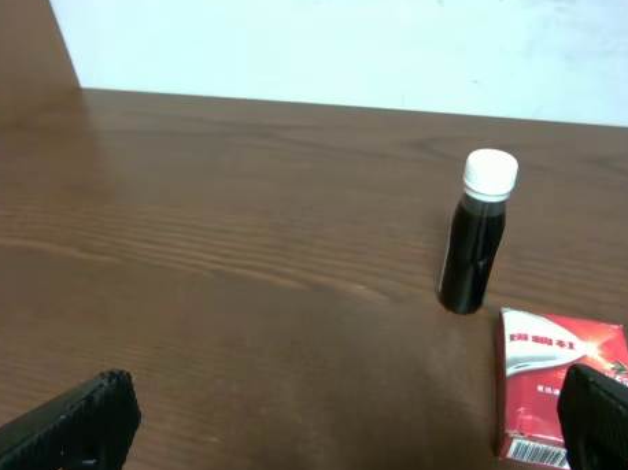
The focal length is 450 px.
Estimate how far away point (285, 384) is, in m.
0.274
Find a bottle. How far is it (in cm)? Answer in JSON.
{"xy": [491, 165], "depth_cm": 25.3}
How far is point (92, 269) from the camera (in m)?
0.356
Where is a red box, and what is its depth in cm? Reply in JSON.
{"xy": [546, 341], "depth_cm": 25.7}
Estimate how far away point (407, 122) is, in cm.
56.4
